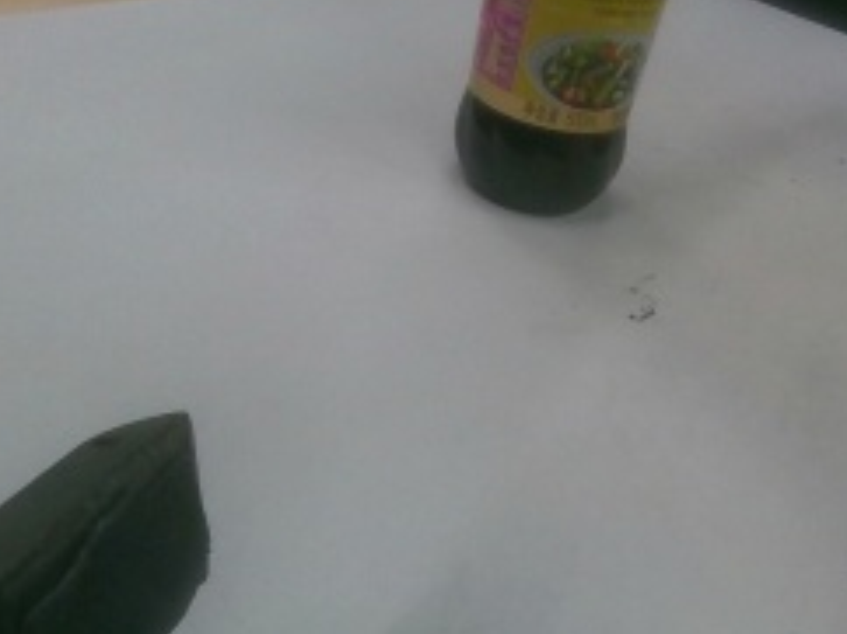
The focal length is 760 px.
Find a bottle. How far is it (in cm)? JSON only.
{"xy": [568, 26], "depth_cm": 23.8}
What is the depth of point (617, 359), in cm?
23.7
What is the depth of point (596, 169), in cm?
27.8
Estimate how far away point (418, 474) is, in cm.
19.1
